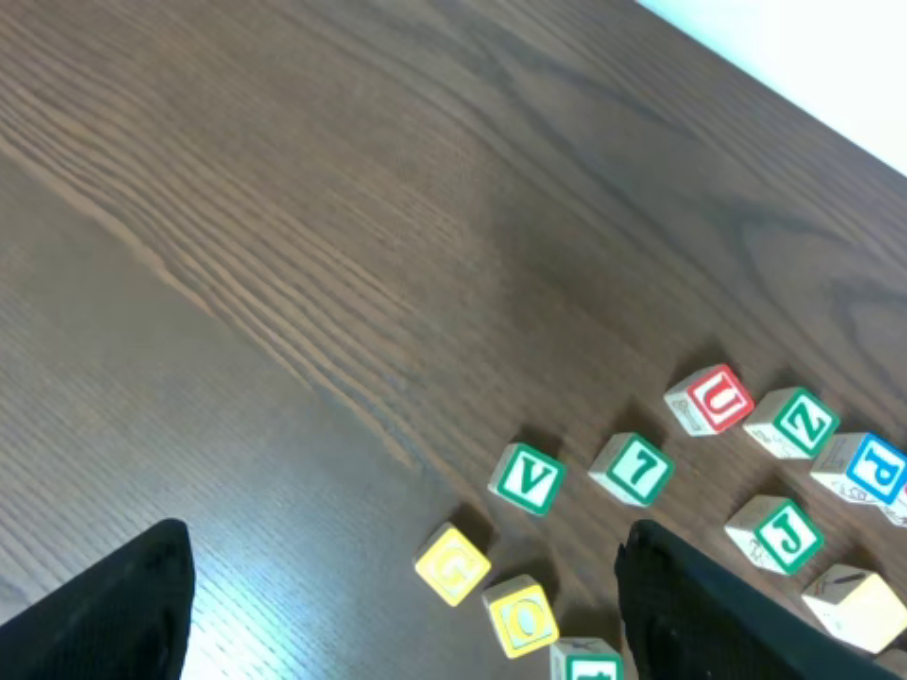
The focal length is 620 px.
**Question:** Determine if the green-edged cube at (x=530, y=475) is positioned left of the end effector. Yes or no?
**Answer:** no

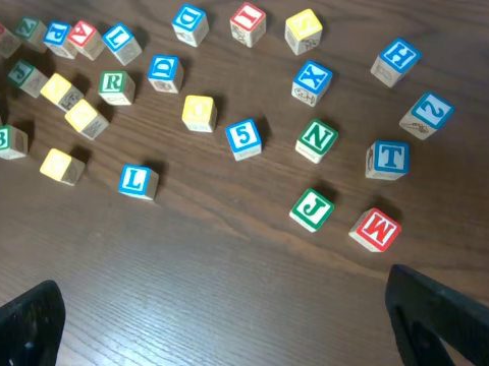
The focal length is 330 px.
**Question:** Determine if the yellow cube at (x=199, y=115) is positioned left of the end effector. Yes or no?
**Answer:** yes

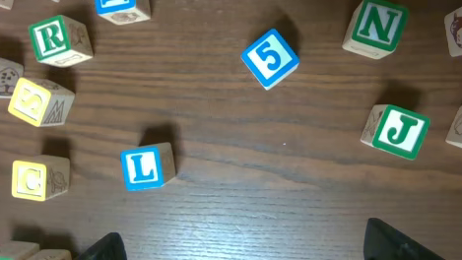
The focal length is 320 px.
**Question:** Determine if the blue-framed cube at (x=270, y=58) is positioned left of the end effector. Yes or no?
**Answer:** no

